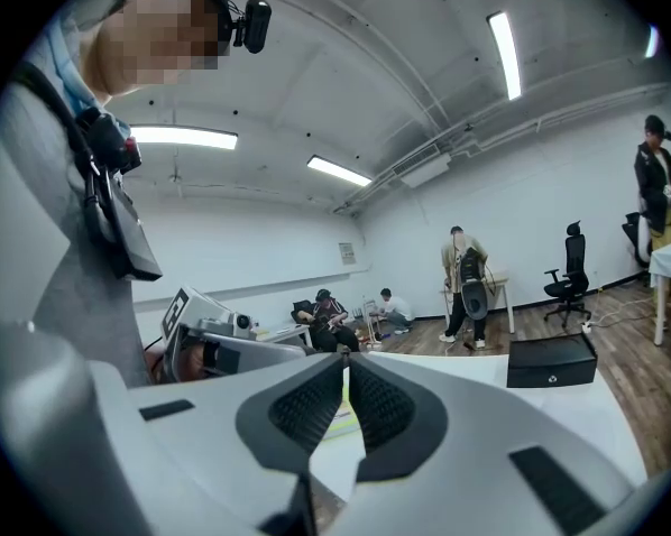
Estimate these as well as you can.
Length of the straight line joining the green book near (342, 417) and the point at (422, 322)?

about 3.52 m

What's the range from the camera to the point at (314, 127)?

about 2.04 m

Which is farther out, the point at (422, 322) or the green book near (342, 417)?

the point at (422, 322)

